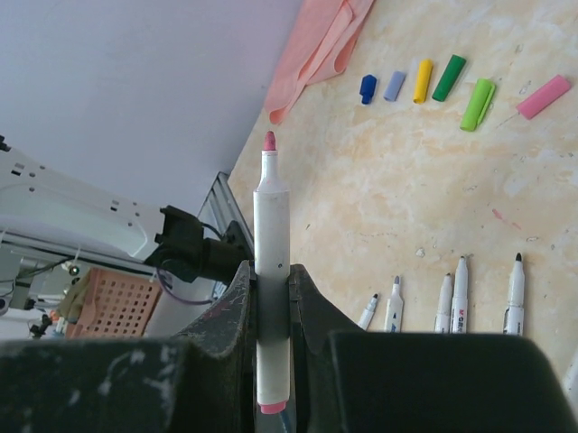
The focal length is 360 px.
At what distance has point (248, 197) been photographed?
0.641 metres

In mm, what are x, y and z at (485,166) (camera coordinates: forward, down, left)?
(270, -41, -151)

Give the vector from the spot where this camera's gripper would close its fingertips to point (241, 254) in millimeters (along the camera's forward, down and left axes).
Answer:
(415, 36, 71)

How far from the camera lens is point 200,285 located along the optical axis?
69.2 cm

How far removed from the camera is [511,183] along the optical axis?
249 millimetres

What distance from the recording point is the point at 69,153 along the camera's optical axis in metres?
0.701

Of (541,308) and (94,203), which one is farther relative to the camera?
(94,203)

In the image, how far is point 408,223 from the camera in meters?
0.317

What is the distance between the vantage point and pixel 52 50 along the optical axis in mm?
611

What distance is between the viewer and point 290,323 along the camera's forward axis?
8.4 cm

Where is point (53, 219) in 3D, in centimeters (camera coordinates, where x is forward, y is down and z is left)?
(41.9, 0.0, 28.1)

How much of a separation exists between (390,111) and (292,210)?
0.615 feet

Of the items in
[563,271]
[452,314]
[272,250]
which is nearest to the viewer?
[272,250]

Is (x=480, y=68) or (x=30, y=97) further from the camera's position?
(x=30, y=97)

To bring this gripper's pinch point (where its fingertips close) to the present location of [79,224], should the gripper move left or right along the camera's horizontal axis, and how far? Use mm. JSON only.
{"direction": "left", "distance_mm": 253}

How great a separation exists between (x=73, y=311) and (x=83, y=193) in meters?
0.541

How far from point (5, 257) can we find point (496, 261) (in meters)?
0.873

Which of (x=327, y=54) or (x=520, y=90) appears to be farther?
(x=327, y=54)

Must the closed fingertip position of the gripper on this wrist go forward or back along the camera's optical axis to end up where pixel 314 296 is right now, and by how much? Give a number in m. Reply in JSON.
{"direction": "back", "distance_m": 0.046}

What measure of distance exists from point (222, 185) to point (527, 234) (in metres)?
0.630

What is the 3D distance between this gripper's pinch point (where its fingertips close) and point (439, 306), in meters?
0.167

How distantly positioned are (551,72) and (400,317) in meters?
0.212

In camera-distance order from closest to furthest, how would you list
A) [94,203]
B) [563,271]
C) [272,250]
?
[272,250] → [563,271] → [94,203]

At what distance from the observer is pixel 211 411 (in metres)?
0.032

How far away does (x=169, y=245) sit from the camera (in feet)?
1.565

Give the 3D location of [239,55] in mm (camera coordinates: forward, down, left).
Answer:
(714, -333, 100)

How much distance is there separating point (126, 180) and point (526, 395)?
0.829m
